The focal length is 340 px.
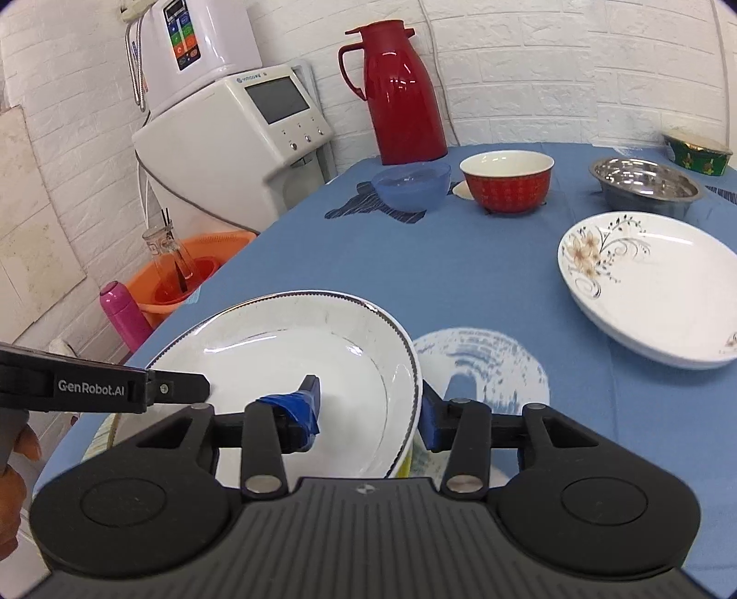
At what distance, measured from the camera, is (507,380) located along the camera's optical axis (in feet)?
0.603

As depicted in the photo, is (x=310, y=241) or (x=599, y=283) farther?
(x=310, y=241)

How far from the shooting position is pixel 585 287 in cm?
20.8

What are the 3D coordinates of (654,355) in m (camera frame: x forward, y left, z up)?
(0.134, -0.152, -0.029)

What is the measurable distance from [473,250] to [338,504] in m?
0.284

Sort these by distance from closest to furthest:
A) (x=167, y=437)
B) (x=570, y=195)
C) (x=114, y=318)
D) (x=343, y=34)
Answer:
(x=167, y=437) < (x=570, y=195) < (x=114, y=318) < (x=343, y=34)

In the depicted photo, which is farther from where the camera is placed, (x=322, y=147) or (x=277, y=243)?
(x=322, y=147)

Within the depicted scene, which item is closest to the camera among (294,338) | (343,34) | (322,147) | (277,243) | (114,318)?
(294,338)

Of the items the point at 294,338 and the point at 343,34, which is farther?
the point at 343,34

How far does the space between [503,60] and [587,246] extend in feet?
1.697

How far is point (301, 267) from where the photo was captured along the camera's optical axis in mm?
360

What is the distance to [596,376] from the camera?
0.164 meters

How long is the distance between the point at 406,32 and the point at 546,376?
2.086 ft

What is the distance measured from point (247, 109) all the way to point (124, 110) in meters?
0.534

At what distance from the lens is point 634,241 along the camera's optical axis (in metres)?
0.230

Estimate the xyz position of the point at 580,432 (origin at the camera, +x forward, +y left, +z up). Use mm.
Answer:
(68, -52, -32)

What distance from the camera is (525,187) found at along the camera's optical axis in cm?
30.3

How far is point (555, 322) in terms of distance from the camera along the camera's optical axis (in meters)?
0.207

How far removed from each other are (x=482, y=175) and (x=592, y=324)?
186 millimetres

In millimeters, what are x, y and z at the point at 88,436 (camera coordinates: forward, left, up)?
(219, 259, -125)

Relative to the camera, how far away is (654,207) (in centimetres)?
23.3

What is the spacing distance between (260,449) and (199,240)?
83.0 centimetres

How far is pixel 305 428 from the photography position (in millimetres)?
97
